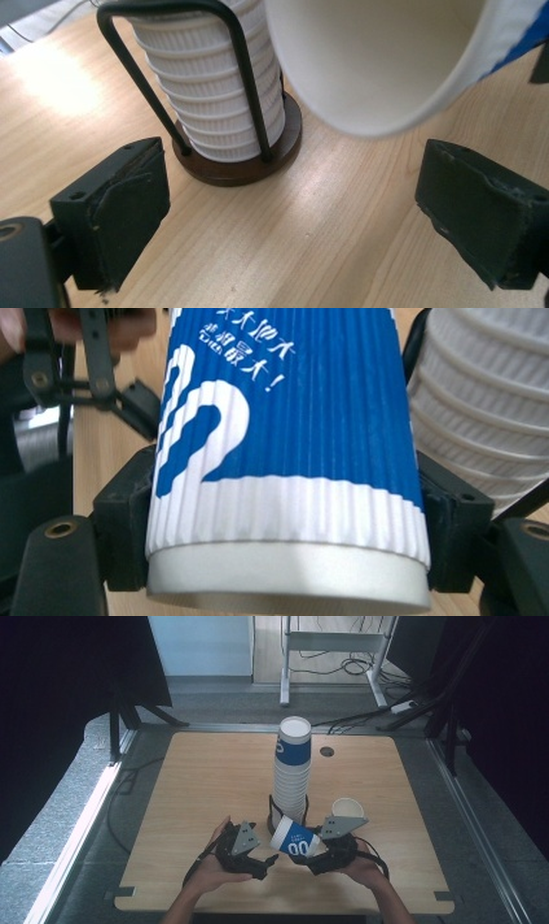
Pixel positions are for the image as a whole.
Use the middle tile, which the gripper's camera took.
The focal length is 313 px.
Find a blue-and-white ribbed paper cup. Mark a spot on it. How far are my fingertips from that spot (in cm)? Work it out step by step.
Where the fingertips would meet: at (273, 461), depth ≈ 11.2 cm
Blue-and-white ribbed paper cup: at (282, 437), depth ≈ 5.9 cm
Ahead = object depth - fingertip depth = 5.9 - 11.2 = -5.3 cm
Right of the fingertips ≈ -0.2 cm
Down from the fingertips ≈ -0.8 cm
Distance = √(ahead² + right² + down²) = √((-5.3)² + (-0.2)² + (-0.8)²) = 5.4 cm
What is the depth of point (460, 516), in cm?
6.8
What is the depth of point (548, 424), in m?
0.109
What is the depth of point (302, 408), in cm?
6.1
